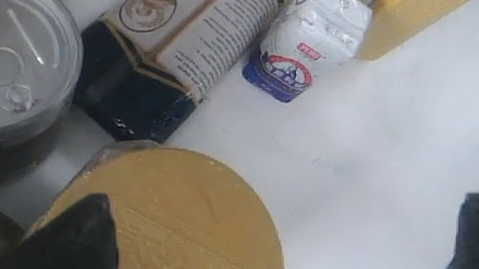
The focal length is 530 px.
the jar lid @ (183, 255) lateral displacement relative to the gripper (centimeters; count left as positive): 4
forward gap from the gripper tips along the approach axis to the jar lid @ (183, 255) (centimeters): 6
